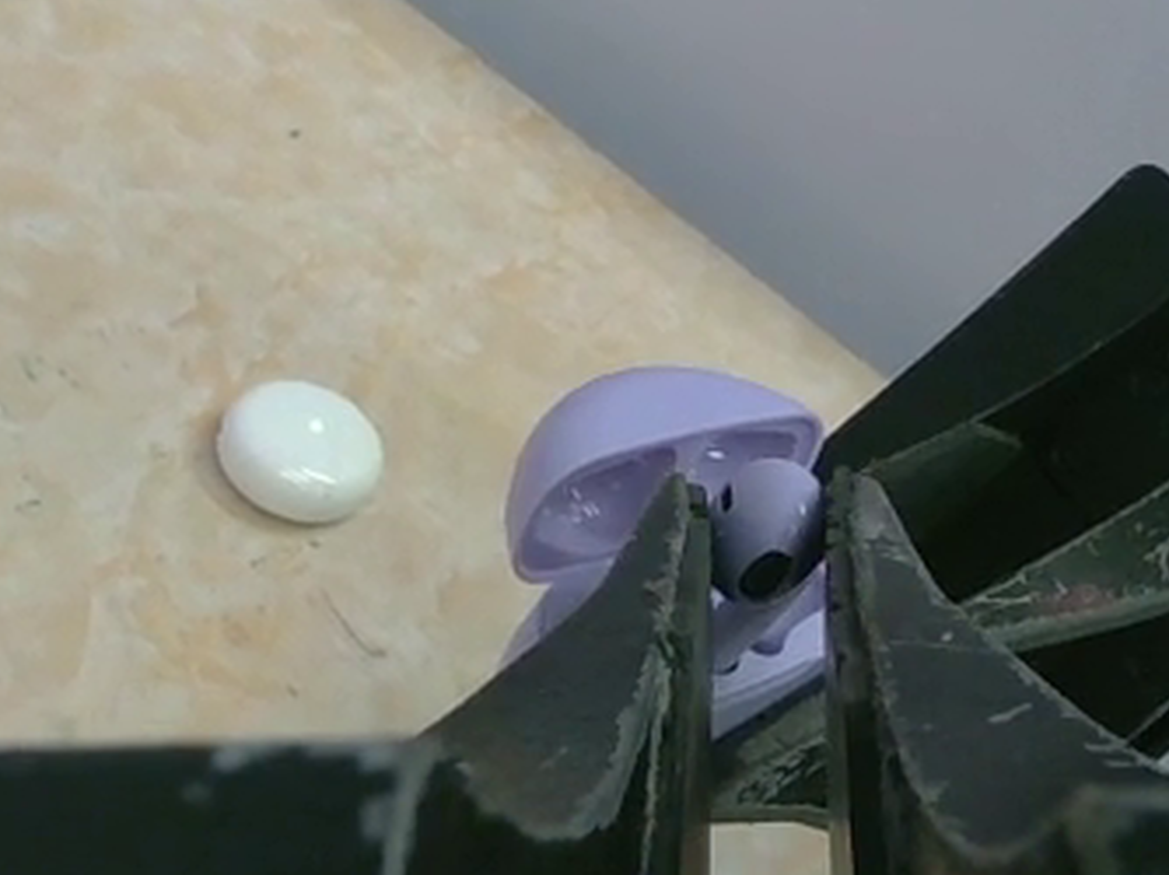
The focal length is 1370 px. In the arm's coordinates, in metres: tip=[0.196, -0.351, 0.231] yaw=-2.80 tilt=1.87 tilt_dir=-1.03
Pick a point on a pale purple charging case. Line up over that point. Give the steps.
Pale purple charging case: at (635, 428)
Spot straight below the gripper: (775, 510)
Gap right in the image ~ -0.015 m
Gap up in the image ~ 0.012 m
Image right, in the arm's axes = (cos(yaw), sin(yaw)) = (cos(-2.80), sin(-2.80)) = (-0.942, -0.335)
Image up, in the arm's axes = (-sin(yaw), cos(yaw)) = (0.335, -0.942)
Move = gap right * image right + gap up * image up = -0.015 * (-0.942, -0.335) + 0.012 * (0.335, -0.942) = (0.018, -0.006) m
New position = tip + move = (0.196, -0.351) + (0.018, -0.006) = (0.214, -0.357) m
Length of the move = sqrt(0.018**2 + (-0.006)**2) = 0.019 m
Lined up before the move (within 0.02 m)? 0.019 < 0.02, so yes
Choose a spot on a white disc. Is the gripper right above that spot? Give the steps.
White disc: at (302, 453)
Spot straight below the gripper: (775, 510)
Gap right in the image ~ -0.050 m
Gap up in the image ~ 0.211 m
Image right, in the arm's axes = (cos(yaw), sin(yaw)) = (cos(-2.80), sin(-2.80)) = (-0.942, -0.335)
Image up, in the arm's axes = (-sin(yaw), cos(yaw)) = (0.335, -0.942)
Move = gap right * image right + gap up * image up = -0.050 * (-0.942, -0.335) + 0.211 * (0.335, -0.942) = (0.118, -0.182) m
New position = tip + move = (0.196, -0.351) + (0.118, -0.182) = (0.314, -0.533) m
Length of the move = sqrt(0.118**2 + (-0.182)**2) = 0.217 m
Lined up (within 0.02 m)? 0.217 >= 0.02, so no
